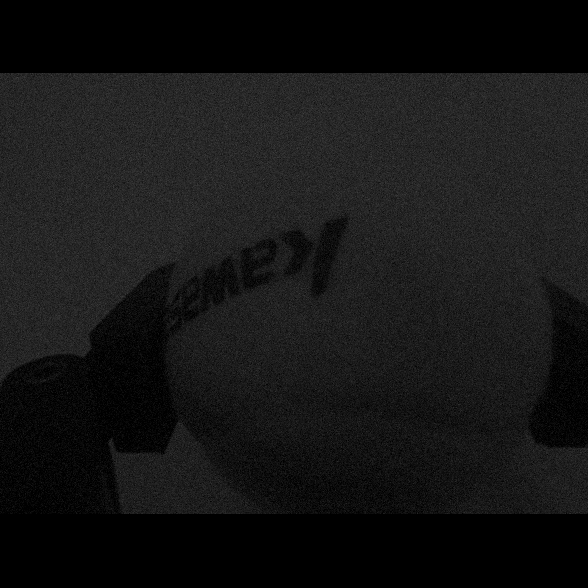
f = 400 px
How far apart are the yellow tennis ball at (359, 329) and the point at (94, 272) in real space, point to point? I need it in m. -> 0.161 m
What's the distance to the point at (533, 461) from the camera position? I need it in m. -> 0.118 m
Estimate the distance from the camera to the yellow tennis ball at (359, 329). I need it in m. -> 0.051 m
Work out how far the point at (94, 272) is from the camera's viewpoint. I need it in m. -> 0.179 m
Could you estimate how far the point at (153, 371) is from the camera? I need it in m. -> 0.076 m
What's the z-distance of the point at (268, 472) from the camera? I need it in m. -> 0.056 m
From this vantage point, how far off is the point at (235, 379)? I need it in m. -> 0.055 m
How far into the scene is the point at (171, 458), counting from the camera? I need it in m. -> 0.143 m
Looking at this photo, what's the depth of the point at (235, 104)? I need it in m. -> 0.195 m
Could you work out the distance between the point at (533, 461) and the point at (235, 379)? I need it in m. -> 0.109 m
